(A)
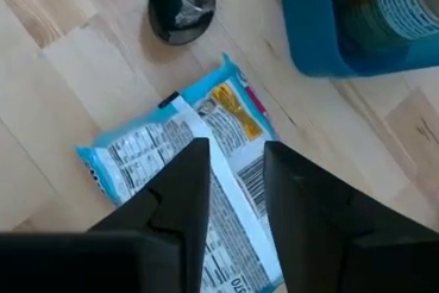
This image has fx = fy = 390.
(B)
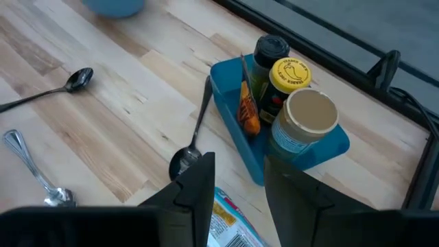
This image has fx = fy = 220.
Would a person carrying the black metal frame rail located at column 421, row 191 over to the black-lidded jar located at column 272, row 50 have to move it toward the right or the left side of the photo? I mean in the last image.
left
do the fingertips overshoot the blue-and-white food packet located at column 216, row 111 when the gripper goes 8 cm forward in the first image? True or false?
False
